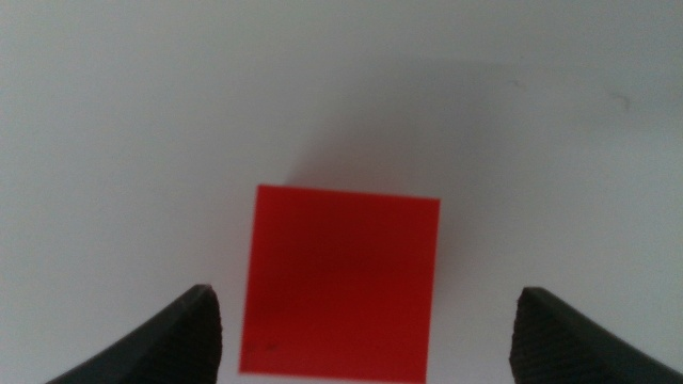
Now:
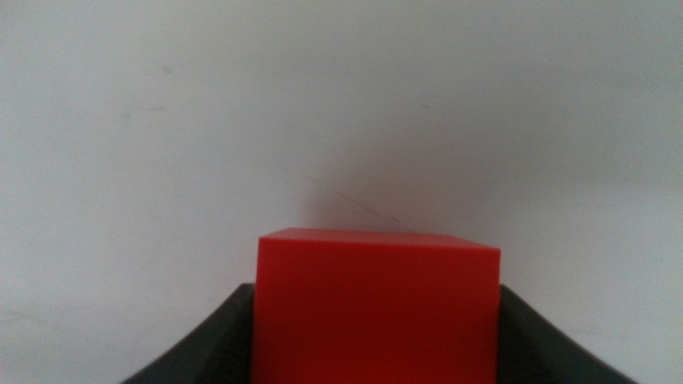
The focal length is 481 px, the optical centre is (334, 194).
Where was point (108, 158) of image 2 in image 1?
out of view
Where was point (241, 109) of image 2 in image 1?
out of view
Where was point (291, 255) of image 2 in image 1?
moved
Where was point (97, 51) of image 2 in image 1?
out of view
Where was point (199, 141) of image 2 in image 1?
out of view
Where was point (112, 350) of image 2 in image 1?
out of view
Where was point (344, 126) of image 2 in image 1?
out of view
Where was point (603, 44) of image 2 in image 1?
out of view
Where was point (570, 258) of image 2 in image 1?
out of view
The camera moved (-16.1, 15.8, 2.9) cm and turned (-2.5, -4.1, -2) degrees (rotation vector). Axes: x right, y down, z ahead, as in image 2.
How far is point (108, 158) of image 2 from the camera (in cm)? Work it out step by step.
Same point in image 1: out of view, so can't triangulate
Depth by eye ≈ 15.8 cm
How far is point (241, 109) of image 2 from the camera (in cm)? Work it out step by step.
Same point in image 1: out of view, so can't triangulate
Depth by eye ≈ 15.5 cm
